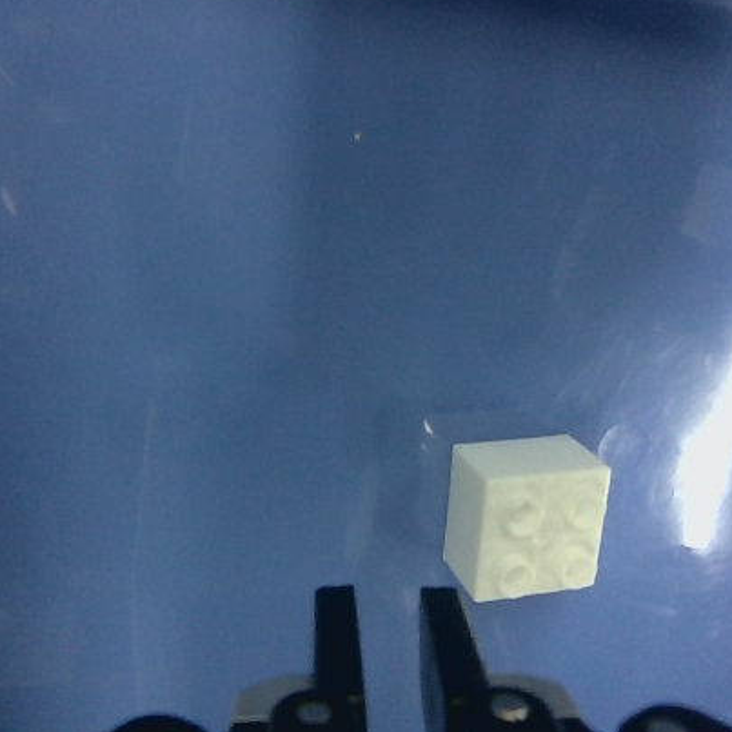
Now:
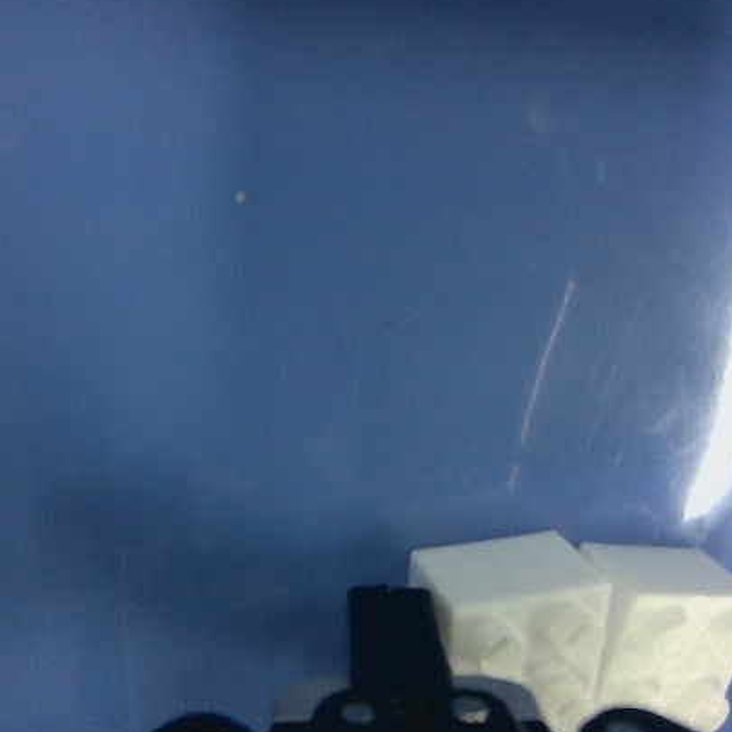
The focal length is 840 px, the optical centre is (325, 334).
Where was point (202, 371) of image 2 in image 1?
[319, 269]
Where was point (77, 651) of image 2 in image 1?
[198, 482]
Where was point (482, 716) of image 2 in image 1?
on the gripper
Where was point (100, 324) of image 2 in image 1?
[251, 222]
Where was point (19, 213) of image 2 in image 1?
[205, 130]
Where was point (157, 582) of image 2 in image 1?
[264, 434]
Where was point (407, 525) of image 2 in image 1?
[459, 415]
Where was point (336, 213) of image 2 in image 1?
[433, 156]
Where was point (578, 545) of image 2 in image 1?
[591, 452]
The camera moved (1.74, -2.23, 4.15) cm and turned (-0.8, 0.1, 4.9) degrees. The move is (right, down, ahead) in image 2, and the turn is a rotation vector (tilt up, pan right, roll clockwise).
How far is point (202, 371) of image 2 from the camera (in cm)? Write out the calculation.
Match in image 1: (319, 269)
Lens distortion: small
Corrected for the turn = (319, 269) rotated by (0.8, -0.1, -4.9) degrees = (311, 258)
Shift in y = 258 - 371 = -113 px
Pixels from centre = 258 - 334 = -76 px
Depth = (focal length · move down - pixels from centre · move ahead) / shift = (840 · (-2.23) - (-76) · 4.15) / (-113) = (-1873.2 - (-315.4)) / (-113) = -1557.8 / (-113) = 13.8 cm
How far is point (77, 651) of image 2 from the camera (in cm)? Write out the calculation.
Match in image 1: (198, 482)
Lens distortion: small
Corrected for the turn = (198, 482) rotated by (0.8, -0.1, -4.9) degrees = (209, 480)
Shift in y = 480 - 651 = -171 px
Pixels from centre = 480 - 334 = 146 px
Depth = (focal length · move down - pixels from centre · move ahead) / shift = (840 · (-2.23) - 146 · 4.15) / (-171) = (-1873.2 - 605.9) / (-171) = -2479.1 / (-171) = 14.5 cm
